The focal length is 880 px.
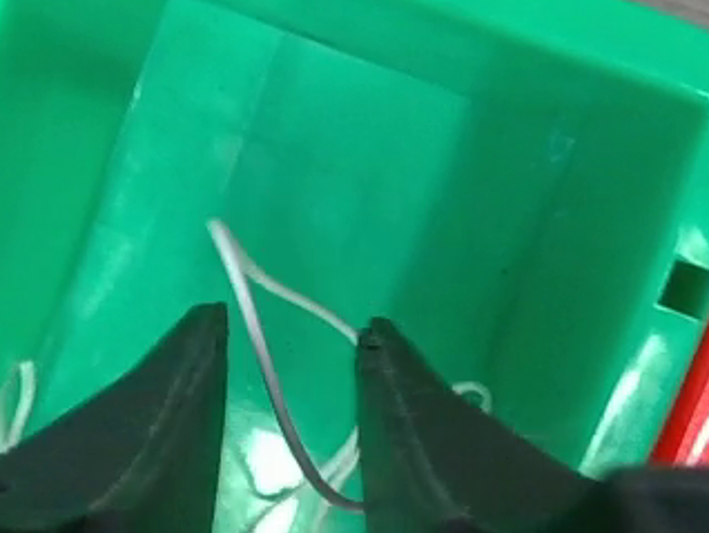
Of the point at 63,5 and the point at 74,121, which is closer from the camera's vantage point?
the point at 63,5

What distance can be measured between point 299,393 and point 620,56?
0.370 ft

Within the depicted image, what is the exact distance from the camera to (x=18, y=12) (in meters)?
0.127

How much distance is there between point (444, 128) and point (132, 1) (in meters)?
0.074

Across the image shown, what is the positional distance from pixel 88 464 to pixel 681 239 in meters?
0.085

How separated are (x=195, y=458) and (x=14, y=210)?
7.7 cm

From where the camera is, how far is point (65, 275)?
0.657 ft

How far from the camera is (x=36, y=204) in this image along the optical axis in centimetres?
16.5

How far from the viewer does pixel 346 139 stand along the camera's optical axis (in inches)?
7.82

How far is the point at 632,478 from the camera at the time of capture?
3.6 cm

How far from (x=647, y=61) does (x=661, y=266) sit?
0.094ft

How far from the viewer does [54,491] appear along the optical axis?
7.3 cm

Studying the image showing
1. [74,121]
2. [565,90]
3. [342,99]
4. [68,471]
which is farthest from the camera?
[342,99]

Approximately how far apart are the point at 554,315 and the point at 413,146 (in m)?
0.053

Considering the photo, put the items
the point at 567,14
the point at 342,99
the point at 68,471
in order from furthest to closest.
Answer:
the point at 342,99
the point at 567,14
the point at 68,471

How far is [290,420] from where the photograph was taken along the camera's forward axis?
0.202m

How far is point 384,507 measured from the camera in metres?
0.091

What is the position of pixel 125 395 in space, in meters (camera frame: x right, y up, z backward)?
(-0.027, -0.015, -0.103)

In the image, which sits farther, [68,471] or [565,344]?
[565,344]

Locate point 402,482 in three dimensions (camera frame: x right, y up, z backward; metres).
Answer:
(0.004, -0.020, -0.081)

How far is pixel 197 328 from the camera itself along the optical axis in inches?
5.26

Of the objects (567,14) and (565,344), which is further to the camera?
(565,344)

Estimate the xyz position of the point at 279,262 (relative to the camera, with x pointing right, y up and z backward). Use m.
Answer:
(-0.017, 0.001, -0.202)
